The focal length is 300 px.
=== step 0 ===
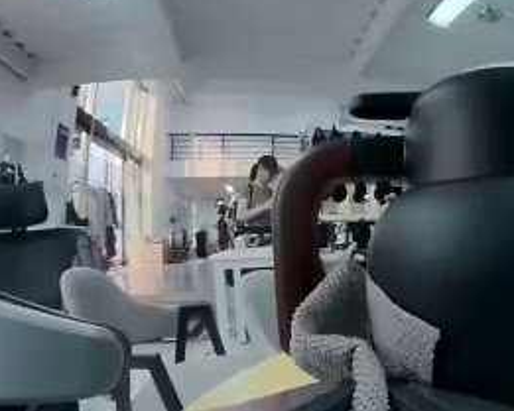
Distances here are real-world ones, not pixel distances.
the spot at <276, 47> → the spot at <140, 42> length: 1.44 m
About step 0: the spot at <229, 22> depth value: 2.83 m
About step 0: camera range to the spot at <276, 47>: 3.23 m
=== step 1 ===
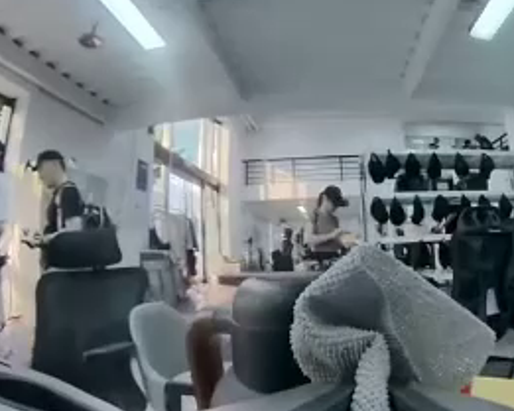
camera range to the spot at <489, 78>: 2.64 m
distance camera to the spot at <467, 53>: 2.38 m
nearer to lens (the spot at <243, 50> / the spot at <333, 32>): the spot at <333, 32>
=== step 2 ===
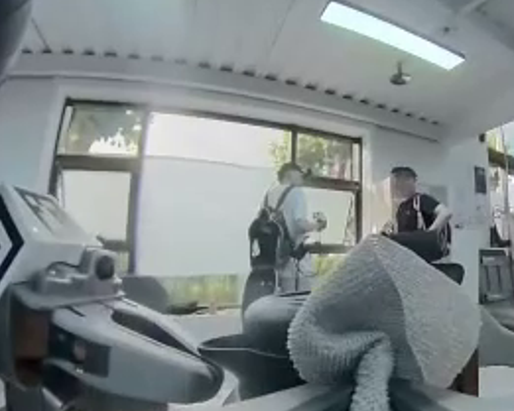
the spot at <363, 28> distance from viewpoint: 1.87 m
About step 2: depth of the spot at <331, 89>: 3.38 m
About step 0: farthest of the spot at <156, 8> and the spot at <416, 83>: the spot at <416, 83>
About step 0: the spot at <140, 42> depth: 3.12 m
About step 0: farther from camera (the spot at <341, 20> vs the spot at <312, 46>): the spot at <312, 46>
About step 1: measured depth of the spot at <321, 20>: 2.40 m
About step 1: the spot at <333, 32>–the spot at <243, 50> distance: 0.90 m
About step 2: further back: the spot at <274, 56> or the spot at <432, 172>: the spot at <432, 172>
